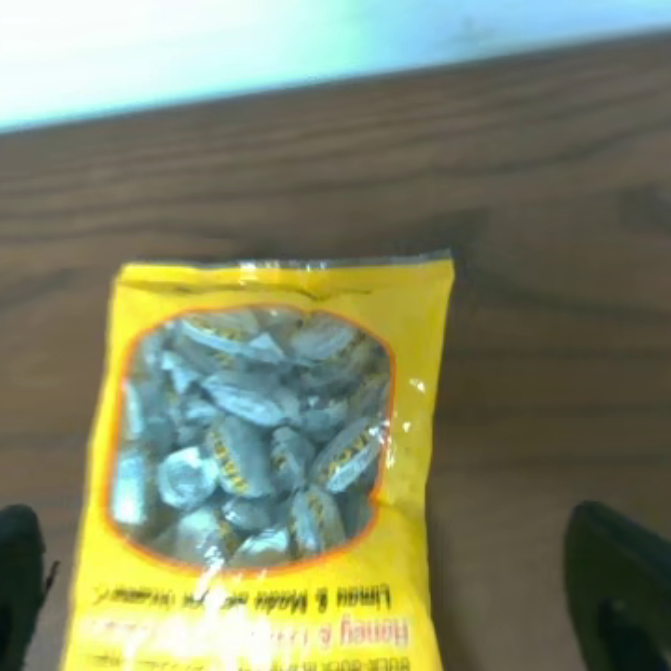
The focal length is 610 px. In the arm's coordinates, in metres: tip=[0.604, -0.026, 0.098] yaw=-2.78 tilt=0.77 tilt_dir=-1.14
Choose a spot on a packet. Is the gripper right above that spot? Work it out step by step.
Packet: at (252, 556)
Going straight down, the gripper lands at: (311, 550)
Gap right in the picture ≈ -0.016 m
Gap up in the picture ≈ -0.002 m
Picture right, in the arm's axes = (cos(yaw), sin(yaw)) = (cos(-2.78), sin(-2.78)) = (-0.935, -0.354)
Picture up, in the arm's axes = (-sin(yaw), cos(yaw)) = (0.354, -0.935)
Move = gap right · picture right + gap up · picture up = -0.016 · (-0.935, -0.354) + (-0.002) · (0.354, -0.935) = (0.014, 0.008) m
New position = tip + move = (0.604, -0.026) + (0.014, 0.008) = (0.618, -0.018) m
Distance to move = √(0.014² + 0.008²) = 0.016 m
Lined up (within 0.02 m)? 0.016 < 0.02, so yes
